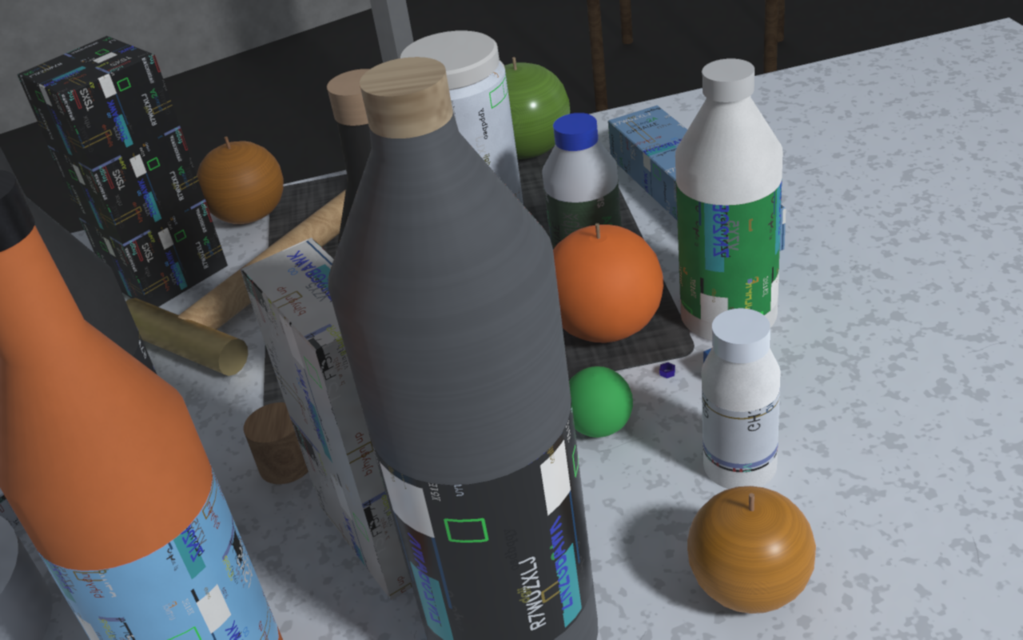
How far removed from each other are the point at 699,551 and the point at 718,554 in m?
0.01

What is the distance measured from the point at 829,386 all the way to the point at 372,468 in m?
0.30

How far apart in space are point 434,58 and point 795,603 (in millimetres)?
454

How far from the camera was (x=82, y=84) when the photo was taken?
73.1 cm

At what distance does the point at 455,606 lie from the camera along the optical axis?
48.6 cm

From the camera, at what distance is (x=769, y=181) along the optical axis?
65.0 centimetres

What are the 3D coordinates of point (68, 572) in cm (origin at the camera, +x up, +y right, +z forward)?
(-10.0, -17.6, 43.2)

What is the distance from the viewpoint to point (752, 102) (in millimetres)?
642

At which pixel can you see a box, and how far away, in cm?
[126, 166], 77.4 cm

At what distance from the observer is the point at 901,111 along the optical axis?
0.93 meters

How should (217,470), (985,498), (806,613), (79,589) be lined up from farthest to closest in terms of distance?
(217,470) > (985,498) > (806,613) > (79,589)

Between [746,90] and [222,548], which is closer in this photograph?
[222,548]

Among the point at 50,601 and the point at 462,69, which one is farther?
the point at 462,69

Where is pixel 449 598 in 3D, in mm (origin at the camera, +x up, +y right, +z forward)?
(-124, -28, 483)

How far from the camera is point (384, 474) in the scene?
45.9cm

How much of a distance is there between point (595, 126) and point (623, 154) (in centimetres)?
16.6

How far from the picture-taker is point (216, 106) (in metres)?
2.82

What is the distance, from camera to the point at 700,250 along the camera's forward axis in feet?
2.24
